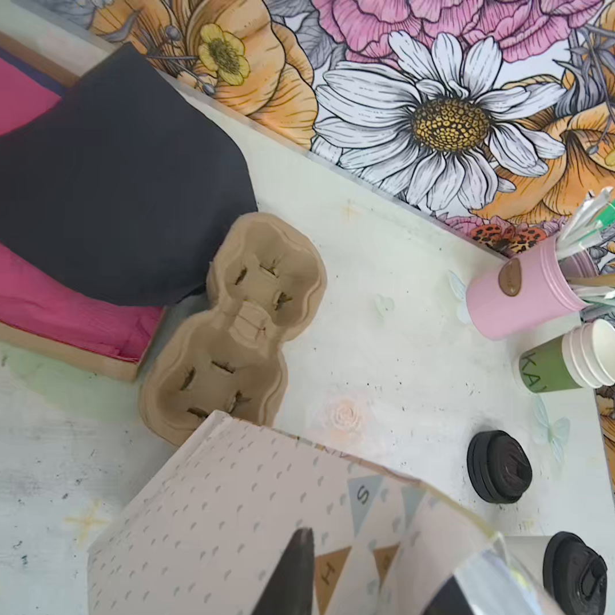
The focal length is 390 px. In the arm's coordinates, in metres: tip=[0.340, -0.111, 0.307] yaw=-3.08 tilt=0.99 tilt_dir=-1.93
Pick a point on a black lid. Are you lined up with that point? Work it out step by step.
Black lid: at (572, 579)
Going straight down, the gripper lands at: (269, 539)
Error right in the image ≈ 0.372 m
Error up in the image ≈ -0.055 m
Image right, in the arm's axes = (cos(yaw), sin(yaw)) = (cos(-3.08), sin(-3.08)) = (-0.998, -0.062)
Image up, in the arm's axes = (-sin(yaw), cos(yaw)) = (0.062, -0.998)
Move = error right × image right + error up × image up = 0.372 × (-0.998, -0.062) + (-0.055) × (0.062, -0.998) = (-0.375, 0.032) m
New position = tip + move = (0.340, -0.111) + (-0.375, 0.032) = (-0.035, -0.079) m
Distance to move = √((-0.375)² + 0.032²) = 0.376 m
Lined up (within 0.02 m)? 0.376 ≥ 0.02, so no
